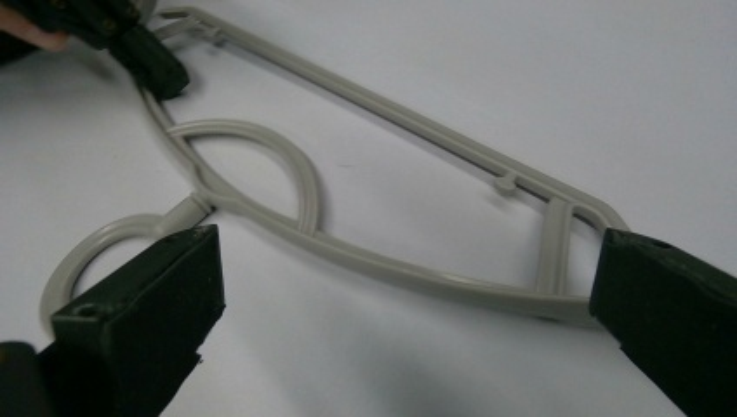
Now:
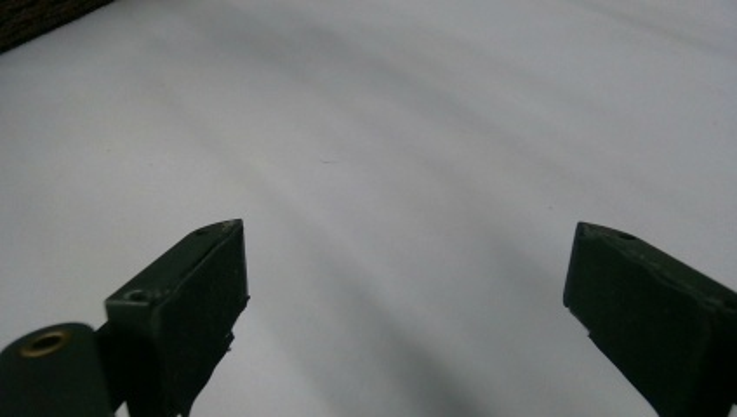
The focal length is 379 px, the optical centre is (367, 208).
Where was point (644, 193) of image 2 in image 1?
[700, 195]
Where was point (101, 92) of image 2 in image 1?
[109, 99]
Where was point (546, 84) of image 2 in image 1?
[579, 80]
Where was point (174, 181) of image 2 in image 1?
[184, 189]
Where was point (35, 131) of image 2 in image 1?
[41, 139]
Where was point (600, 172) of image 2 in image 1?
[647, 173]
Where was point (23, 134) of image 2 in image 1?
[28, 143]
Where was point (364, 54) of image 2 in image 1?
[382, 54]
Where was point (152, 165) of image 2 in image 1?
[160, 173]
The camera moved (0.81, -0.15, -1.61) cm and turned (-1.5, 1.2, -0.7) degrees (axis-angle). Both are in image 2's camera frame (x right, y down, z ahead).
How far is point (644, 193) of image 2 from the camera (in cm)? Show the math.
In image 1: (700, 195)
Lens distortion: small
Without the rotation = (700, 195) rotated by (1.5, -1.2, 0.7) degrees = (687, 189)
Disparity in x = 687 - 644 = 43 px
Pixels from centre = 687 - 367 = 320 px
Depth = (focal length · move right - pixels from centre · move ahead) / disparity = (379 · 0.81 - 320 · (-1.61)) / 43 = (306.99 - (-515.2)) / 43 = 822.19 / 43 = 19.1 cm
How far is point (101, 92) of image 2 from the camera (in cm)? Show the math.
In image 1: (109, 99)
Lens distortion: small
Without the rotation = (109, 99) rotated by (1.5, -1.2, 0.7) degrees = (96, 83)
Disparity in y = 83 - 92 = -9 px, too small to triangulate
Depth ≈ 26.5 cm
